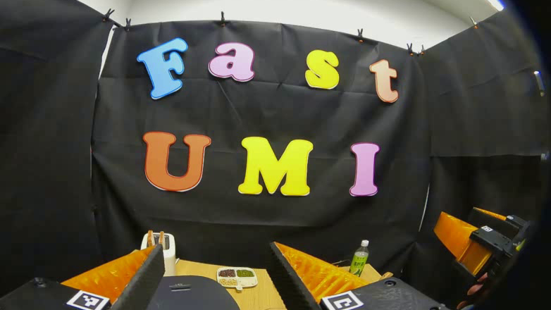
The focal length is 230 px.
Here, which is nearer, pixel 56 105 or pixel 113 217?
pixel 56 105

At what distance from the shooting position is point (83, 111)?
0.69 metres

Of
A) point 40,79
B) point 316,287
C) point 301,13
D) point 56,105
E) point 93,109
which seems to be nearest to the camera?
point 316,287

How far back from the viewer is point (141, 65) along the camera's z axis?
2.768 feet

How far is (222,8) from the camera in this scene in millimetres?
1227

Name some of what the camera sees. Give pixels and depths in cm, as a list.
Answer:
- divided dish [236,277]: 69.4 cm
- green bottle [359,258]: 70.5 cm
- white chopstick holder [168,245]: 63.8 cm

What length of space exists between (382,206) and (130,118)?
124.1 centimetres

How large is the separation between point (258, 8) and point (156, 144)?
1.28 m

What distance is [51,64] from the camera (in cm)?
46.3

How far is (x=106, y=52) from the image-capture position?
77.5 cm

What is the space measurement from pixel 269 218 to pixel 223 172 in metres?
0.31

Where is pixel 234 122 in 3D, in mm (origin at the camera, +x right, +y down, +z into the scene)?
(-168, -154, 927)

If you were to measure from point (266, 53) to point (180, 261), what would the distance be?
1.08 m

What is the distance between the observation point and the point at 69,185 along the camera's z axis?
2.061 feet

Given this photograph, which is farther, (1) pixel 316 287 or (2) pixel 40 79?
(2) pixel 40 79

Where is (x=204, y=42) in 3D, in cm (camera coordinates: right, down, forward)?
(-30.3, -60.0, 89.2)

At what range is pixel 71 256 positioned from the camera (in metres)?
0.58

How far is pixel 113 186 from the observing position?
31.63 inches
